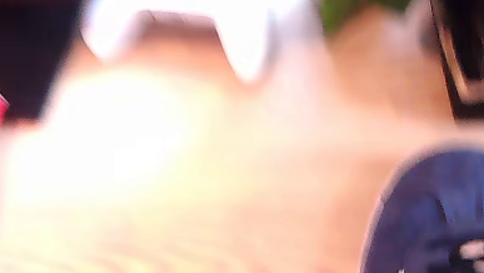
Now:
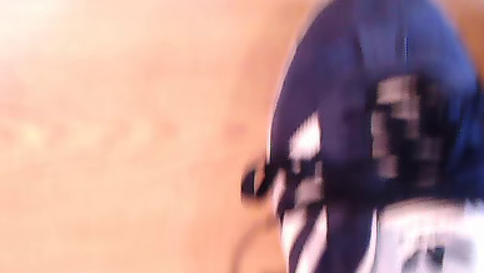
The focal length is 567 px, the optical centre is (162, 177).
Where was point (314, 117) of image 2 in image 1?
[401, 269]
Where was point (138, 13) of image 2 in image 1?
[236, 168]
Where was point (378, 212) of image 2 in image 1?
out of view
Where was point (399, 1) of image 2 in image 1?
[477, 169]
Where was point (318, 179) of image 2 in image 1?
out of view
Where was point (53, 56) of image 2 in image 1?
[161, 203]
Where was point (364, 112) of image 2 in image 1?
[449, 268]
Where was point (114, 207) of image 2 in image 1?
out of view
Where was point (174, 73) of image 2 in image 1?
[268, 221]
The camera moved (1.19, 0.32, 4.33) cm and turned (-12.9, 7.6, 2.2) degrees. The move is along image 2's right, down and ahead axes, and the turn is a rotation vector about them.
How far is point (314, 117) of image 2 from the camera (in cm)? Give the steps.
Same point in image 1: (401, 269)
Lens distortion: small
Corrected for the turn = (401, 269) rotated by (12.9, -7.6, -2.2) degrees = (315, 132)
Shift in y = 132 - 117 = 15 px
Pixels from centre = 132 - 177 = -45 px
Depth = (focal length * move down - pixels from centre * move ahead) / shift = (567 * 0.32 - (-45) * 4.33) / 15 = (181.44 - (-194.85)) / 15 = 376.29 / 15 = 25.1 cm
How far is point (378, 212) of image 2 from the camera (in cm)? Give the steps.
Same point in image 1: out of view, so can't triangulate
Depth ~ 20.2 cm
